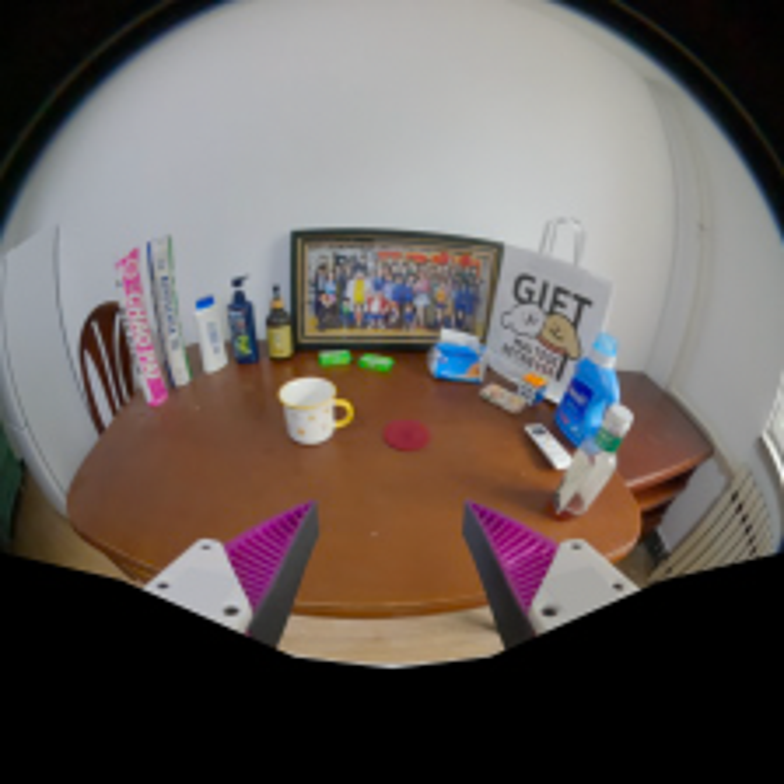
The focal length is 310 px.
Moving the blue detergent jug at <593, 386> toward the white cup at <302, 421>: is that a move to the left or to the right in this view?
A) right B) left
B) left
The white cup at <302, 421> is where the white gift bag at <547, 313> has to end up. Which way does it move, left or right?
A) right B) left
B) left
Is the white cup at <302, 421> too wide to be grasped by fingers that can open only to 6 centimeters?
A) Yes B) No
A) Yes
